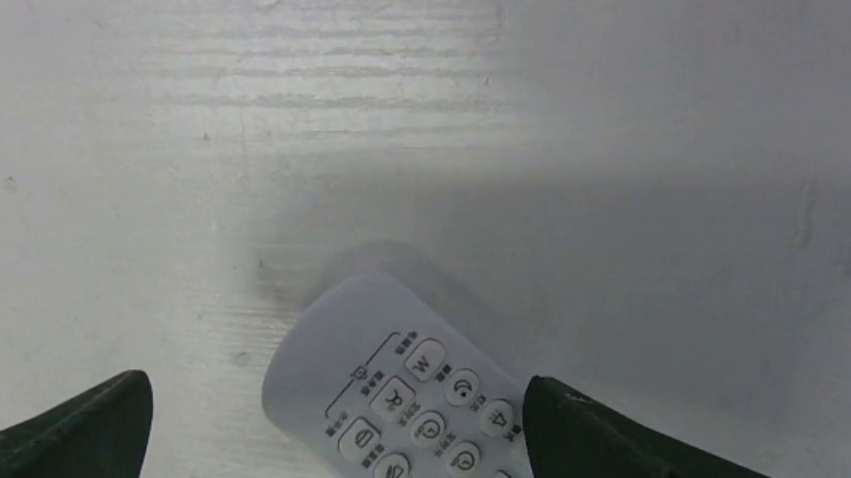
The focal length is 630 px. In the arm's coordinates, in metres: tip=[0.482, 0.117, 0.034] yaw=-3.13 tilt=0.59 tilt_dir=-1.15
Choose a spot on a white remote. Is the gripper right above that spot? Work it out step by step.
White remote: pixel (394, 399)
Spot straight below the gripper: (334, 389)
Error right in the image ≈ 0.014 m
Error up in the image ≈ -0.002 m
Image right, in the arm's axes = (cos(yaw), sin(yaw)) = (cos(-3.13), sin(-3.13)) = (-1.000, -0.012)
Image up, in the arm's axes = (-sin(yaw), cos(yaw)) = (0.012, -1.000)
Move = error right × image right + error up × image up = 0.014 × (-1.000, -0.012) + (-0.002) × (0.012, -1.000) = (-0.014, 0.002) m
Target = tip + move = (0.482, 0.117) + (-0.014, 0.002) = (0.468, 0.119) m
Length of the move = √((-0.014)² + 0.002²) = 0.014 m
Lined up (within 0.02 m)? 0.014 < 0.02, so yes
